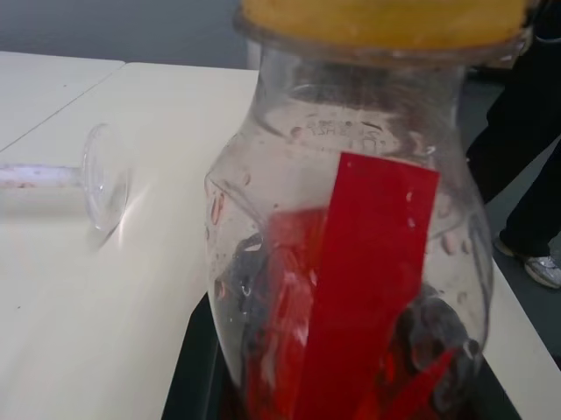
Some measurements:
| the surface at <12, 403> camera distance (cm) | 14.3 |
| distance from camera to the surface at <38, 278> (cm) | 19.5 |
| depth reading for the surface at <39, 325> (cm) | 17.1 |
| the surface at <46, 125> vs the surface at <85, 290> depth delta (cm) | 15.7 |
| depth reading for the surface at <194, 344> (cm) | 6.5 |
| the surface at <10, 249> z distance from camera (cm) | 21.0 |
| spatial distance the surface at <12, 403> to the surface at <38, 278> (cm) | 7.2 |
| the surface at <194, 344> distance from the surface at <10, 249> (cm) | 21.0 |
